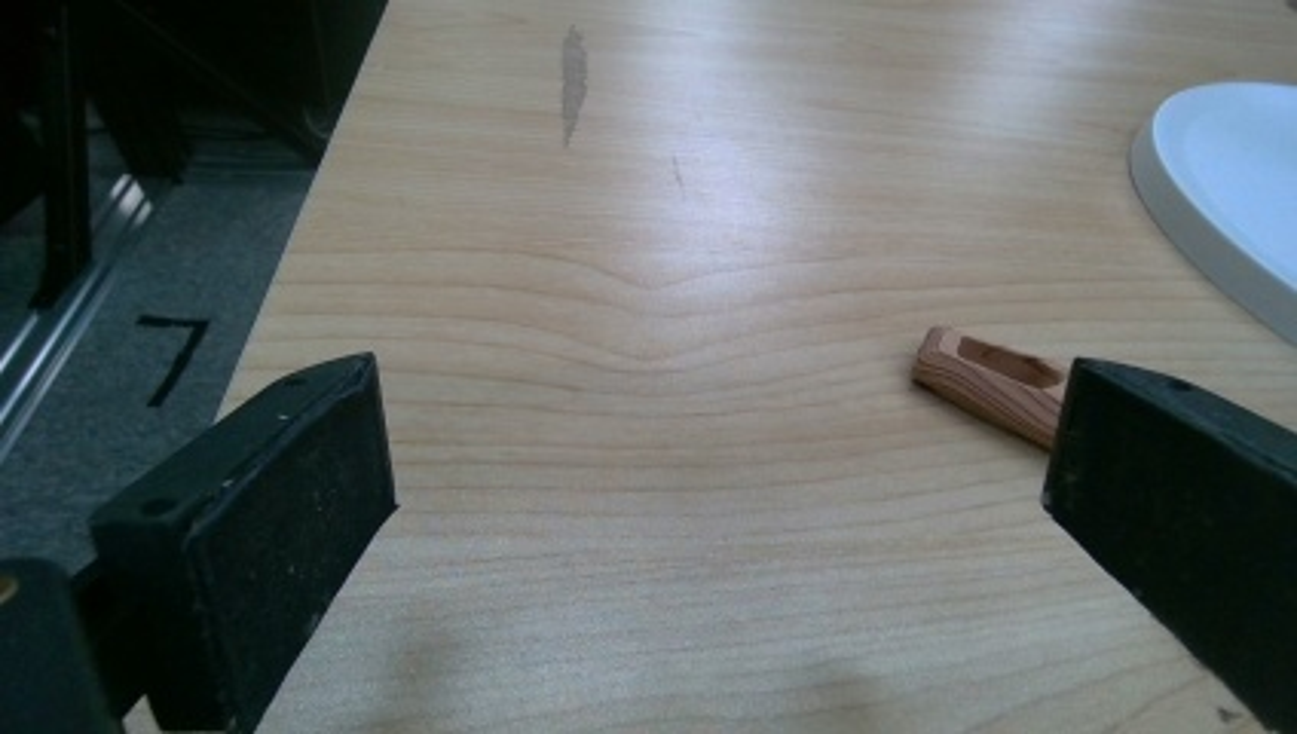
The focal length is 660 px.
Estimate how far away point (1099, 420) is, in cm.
8.1
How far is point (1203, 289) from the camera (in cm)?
19.9
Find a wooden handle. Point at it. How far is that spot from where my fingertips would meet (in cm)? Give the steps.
Where the fingertips would meet: pixel (708, 405), depth ≈ 11.2 cm
Wooden handle: pixel (1007, 386), depth ≈ 14.6 cm
Ahead = object depth − fingertip depth = 14.6 − 11.2 = 3.4 cm
Right of the fingertips ≈ 7.0 cm
Down from the fingertips ≈ -0.2 cm
Distance = √(ahead² + right² + down²) = √(3.4² + 7.0² + (-0.2)²) = 7.8 cm
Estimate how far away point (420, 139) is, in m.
0.204
